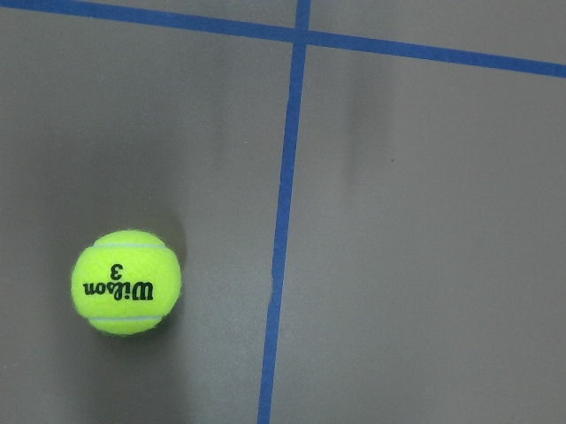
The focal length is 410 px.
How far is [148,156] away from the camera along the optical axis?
30.3 cm

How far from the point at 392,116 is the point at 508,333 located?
0.212 metres

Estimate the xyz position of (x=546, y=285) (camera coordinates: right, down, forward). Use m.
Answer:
(0.225, 0.064, 0.347)

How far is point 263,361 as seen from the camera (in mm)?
332

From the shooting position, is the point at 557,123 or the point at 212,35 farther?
the point at 557,123

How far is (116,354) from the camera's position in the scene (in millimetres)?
319

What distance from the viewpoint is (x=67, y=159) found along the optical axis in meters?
0.297

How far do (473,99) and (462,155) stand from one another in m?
0.045

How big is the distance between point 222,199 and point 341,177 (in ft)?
0.308

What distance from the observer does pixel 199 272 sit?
0.318 m

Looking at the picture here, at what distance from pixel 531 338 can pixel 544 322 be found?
0.68 inches

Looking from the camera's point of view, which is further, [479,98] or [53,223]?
[479,98]

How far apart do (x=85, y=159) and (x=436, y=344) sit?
31.7 cm

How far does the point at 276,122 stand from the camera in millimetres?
309

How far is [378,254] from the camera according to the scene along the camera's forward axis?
330 mm

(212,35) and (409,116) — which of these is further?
(409,116)

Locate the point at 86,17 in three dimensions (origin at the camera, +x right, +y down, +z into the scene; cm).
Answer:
(-13.9, -13.7, 28.7)

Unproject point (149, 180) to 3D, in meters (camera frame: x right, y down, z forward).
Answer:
(-0.100, -0.022, 0.305)

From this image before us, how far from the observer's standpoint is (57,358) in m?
0.315

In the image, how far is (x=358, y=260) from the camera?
12.95 inches

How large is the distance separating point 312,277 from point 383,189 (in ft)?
0.296
